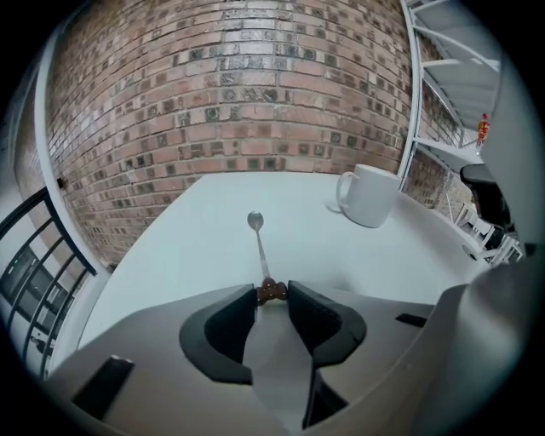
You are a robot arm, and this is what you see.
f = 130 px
> Give a pixel on the cup, and its distance along the optical axis in millimetres.
<373, 195>, 164 millimeters
> Pick the nearer of the spoon and the spot at pixel <258, 110>.
The spoon.
